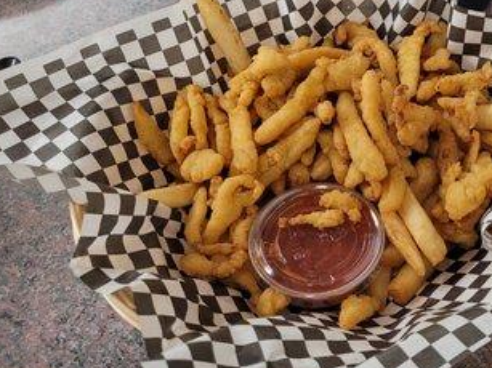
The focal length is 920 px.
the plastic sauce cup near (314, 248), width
6.4 centimeters
